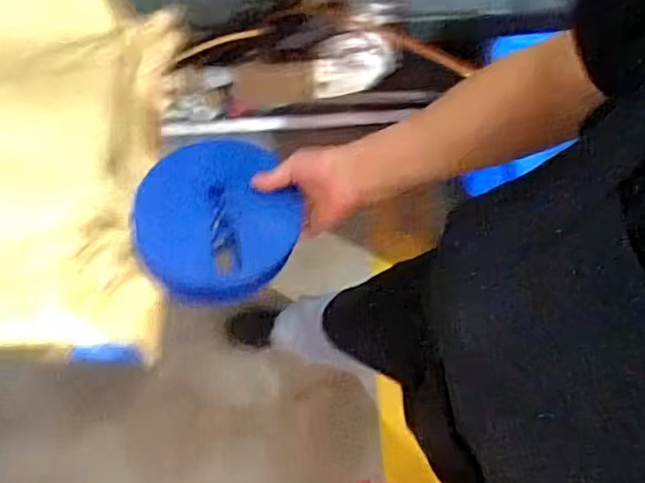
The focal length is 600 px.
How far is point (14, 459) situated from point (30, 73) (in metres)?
0.943

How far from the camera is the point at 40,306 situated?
926mm

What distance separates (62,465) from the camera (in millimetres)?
1394

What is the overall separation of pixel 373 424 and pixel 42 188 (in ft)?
2.860

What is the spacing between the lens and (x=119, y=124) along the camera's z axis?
875 millimetres

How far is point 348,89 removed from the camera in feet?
3.912

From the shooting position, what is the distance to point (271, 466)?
4.402 feet

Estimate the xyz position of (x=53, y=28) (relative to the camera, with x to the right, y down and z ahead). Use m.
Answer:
(-0.468, -0.370, 1.049)

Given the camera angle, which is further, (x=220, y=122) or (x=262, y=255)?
(x=220, y=122)

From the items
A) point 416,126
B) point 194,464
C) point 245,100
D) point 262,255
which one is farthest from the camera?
point 194,464

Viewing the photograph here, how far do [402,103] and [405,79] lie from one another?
0.204 ft

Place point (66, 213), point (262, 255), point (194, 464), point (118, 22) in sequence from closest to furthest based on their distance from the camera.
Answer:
1. point (262, 255)
2. point (66, 213)
3. point (118, 22)
4. point (194, 464)

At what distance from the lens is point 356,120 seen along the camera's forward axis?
1478 mm

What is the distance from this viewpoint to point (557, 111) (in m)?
0.489

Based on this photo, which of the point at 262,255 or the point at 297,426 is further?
the point at 297,426

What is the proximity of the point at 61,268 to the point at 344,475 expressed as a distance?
787 mm

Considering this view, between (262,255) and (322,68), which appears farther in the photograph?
(322,68)

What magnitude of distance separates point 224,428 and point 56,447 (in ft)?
1.331

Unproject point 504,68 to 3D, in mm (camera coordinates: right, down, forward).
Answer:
(145, -138, 482)

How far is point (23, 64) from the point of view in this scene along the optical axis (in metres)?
0.903

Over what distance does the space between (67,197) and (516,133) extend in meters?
0.677

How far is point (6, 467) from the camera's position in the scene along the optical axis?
139.6cm

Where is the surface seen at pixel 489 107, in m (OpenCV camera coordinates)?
(0.137, -0.110, 0.495)
